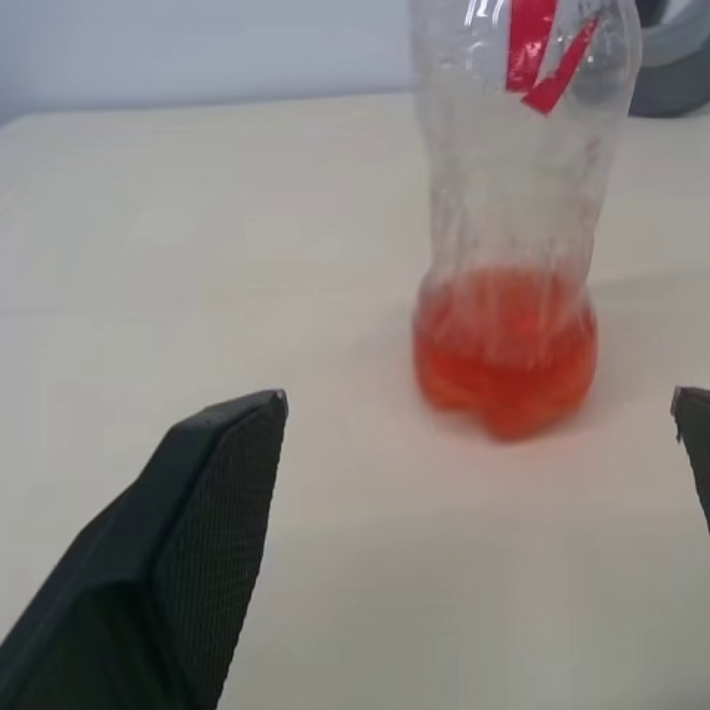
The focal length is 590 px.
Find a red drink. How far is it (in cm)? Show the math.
Pixel: (505, 355)
Endpoints: (414, 352), (596, 352)
Apparent size = 596 - 414 = 182 px
Real size ~ 6.2 cm
Distance = focal length * real size / apparent size = 590 * 6.2 / 182 = 20.1 cm
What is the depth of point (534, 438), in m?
0.202
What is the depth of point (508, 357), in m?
0.186
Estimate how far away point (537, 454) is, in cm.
19.6
